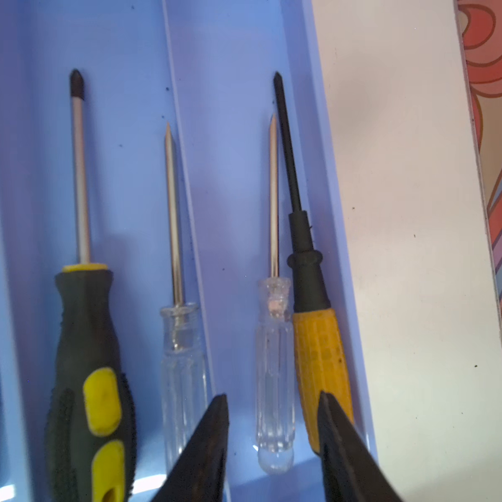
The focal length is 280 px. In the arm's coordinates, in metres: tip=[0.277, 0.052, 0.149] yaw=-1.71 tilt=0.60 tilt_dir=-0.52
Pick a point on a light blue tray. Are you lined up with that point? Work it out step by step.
Light blue tray: pixel (222, 46)
Spot straight below the gripper: (248, 377)
Offset right in the image ≈ -0.013 m
Offset up in the image ≈ 0.143 m
Image right, in the arm's axes = (cos(yaw), sin(yaw)) = (cos(-1.71), sin(-1.71)) = (-0.139, -0.990)
Image up, in the arm's axes = (-sin(yaw), cos(yaw)) = (0.990, -0.139)
Move = offset right × image right + offset up × image up = -0.013 × (-0.139, -0.990) + 0.143 × (0.990, -0.139) = (0.143, -0.007) m
New position = tip + move = (0.277, 0.052) + (0.143, -0.007) = (0.420, 0.045) m
Length of the move = √(0.143² + (-0.007)²) = 0.143 m
Lined up (within 0.02 m)? 0.143 ≥ 0.02, so no
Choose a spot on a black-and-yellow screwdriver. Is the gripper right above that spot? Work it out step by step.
Black-and-yellow screwdriver: pixel (90, 434)
Spot straight below the gripper: (248, 377)
Offset right in the image ≈ -0.055 m
Offset up in the image ≈ -0.005 m
Image right, in the arm's axes = (cos(yaw), sin(yaw)) = (cos(-1.71), sin(-1.71)) = (-0.139, -0.990)
Image up, in the arm's axes = (-sin(yaw), cos(yaw)) = (0.990, -0.139)
Move = offset right × image right + offset up × image up = -0.055 × (-0.139, -0.990) + (-0.005) × (0.990, -0.139) = (0.003, 0.055) m
New position = tip + move = (0.277, 0.052) + (0.003, 0.055) = (0.280, 0.107) m
Length of the move = √(0.003² + 0.055²) = 0.055 m
Lined up (within 0.02 m)? 0.055 ≥ 0.02, so no
